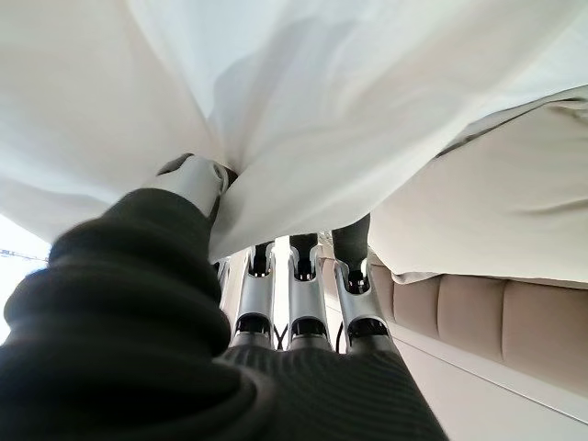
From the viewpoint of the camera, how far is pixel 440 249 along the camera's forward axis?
23.53 inches

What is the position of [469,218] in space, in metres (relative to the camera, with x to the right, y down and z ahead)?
(0.335, 0.027, 0.506)

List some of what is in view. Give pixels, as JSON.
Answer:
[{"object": "white cloth", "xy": [322, 91]}]

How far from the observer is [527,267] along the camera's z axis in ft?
1.660

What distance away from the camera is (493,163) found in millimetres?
432

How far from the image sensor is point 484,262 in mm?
550

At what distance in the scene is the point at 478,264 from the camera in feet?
1.850

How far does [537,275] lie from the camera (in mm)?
508

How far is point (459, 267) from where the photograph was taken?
23.62 inches

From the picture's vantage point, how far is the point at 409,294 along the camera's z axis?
832 millimetres
